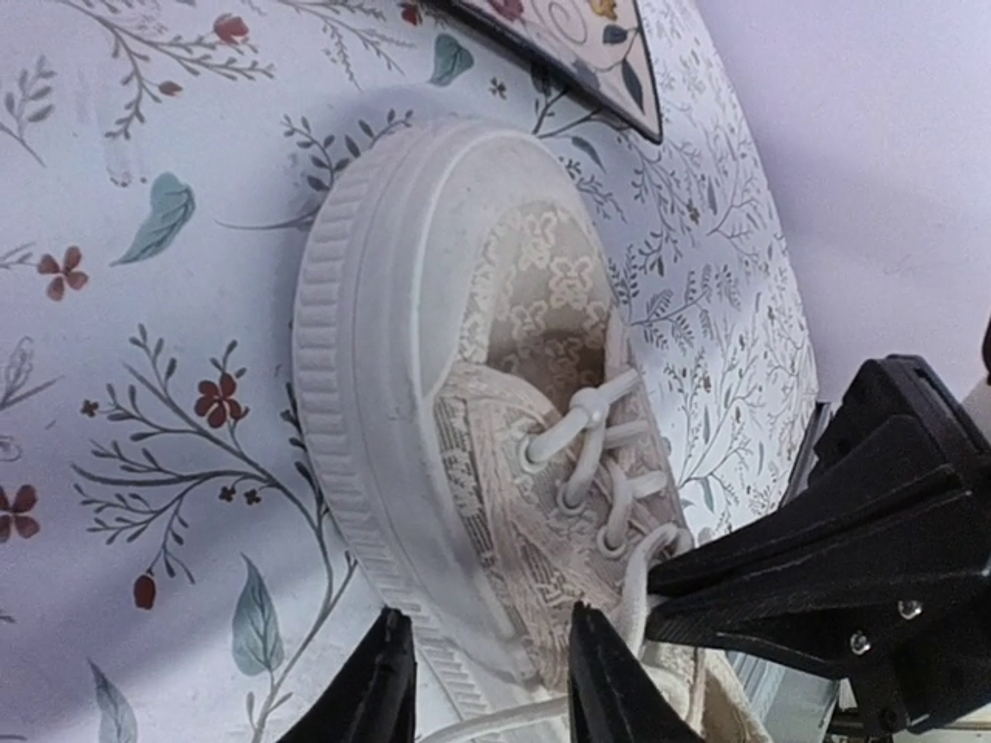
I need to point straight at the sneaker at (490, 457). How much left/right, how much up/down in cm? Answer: 0.1 cm left and 2.1 cm up
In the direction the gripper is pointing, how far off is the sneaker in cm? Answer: 3.0 cm
